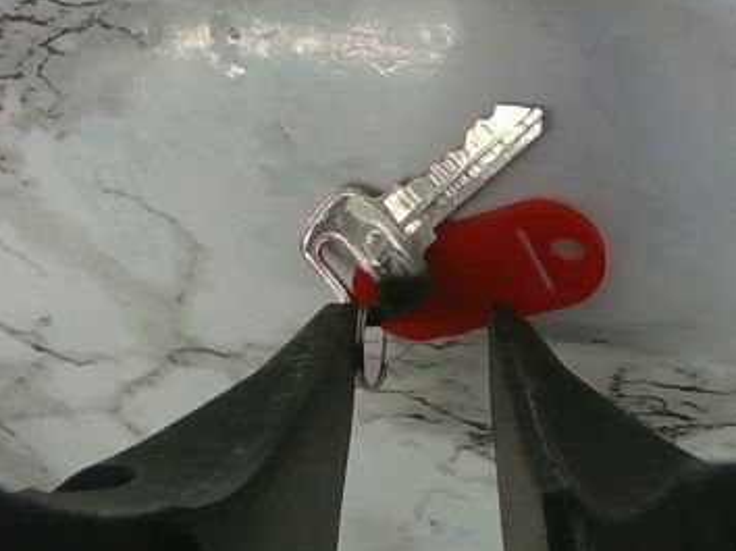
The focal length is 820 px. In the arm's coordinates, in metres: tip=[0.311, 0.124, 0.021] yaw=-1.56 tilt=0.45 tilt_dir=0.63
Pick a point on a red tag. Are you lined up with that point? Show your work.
Red tag: pixel (533, 252)
Where the gripper would land: (424, 312)
Error right in the image ≈ 0.020 m
Error up in the image ≈ 0.015 m
Image right, in the arm's axes = (cos(yaw), sin(yaw)) = (cos(-1.56), sin(-1.56)) = (0.011, -1.000)
Image up, in the arm's axes = (-sin(yaw), cos(yaw)) = (1.000, 0.011)
Move = error right * image right + error up * image up = 0.020 * (0.011, -1.000) + 0.015 * (1.000, 0.011) = (0.015, -0.020) m
Target = tip + move = (0.311, 0.124) + (0.015, -0.020) = (0.326, 0.104) m
Distance to move = sqrt(0.015^2 + (-0.020)^2) = 0.025 m
Lined up (within 0.02 m)? 0.025 >= 0.02, so no
